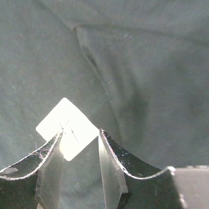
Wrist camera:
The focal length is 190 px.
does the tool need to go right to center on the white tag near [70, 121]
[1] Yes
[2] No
2
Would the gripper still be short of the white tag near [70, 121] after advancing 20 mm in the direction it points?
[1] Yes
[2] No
1
